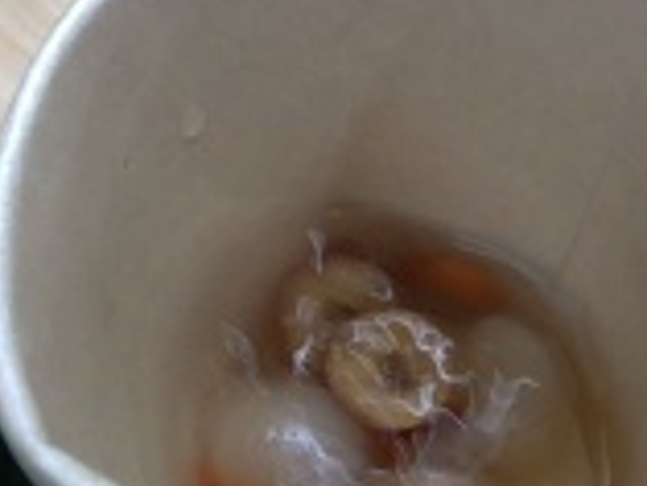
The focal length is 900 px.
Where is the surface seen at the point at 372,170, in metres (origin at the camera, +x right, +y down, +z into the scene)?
(0.007, -0.011, 0.130)

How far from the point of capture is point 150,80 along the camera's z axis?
0.091m

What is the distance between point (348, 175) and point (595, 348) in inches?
1.64

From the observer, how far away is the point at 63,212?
0.081 m

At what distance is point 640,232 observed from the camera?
0.106 meters

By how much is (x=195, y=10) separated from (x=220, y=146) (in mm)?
20

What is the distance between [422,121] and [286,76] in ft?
0.075

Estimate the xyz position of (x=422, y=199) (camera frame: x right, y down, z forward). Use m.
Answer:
(0.015, -0.007, 0.134)

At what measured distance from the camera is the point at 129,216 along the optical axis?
95 mm

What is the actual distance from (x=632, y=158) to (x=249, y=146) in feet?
0.151

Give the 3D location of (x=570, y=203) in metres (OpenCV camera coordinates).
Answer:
(0.033, -0.005, 0.118)

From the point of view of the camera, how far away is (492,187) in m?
0.127

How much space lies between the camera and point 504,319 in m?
0.135

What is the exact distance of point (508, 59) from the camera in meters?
0.108

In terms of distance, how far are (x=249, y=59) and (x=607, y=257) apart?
0.052m

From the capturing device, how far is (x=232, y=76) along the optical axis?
10.1 cm

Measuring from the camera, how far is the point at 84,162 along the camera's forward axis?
84mm
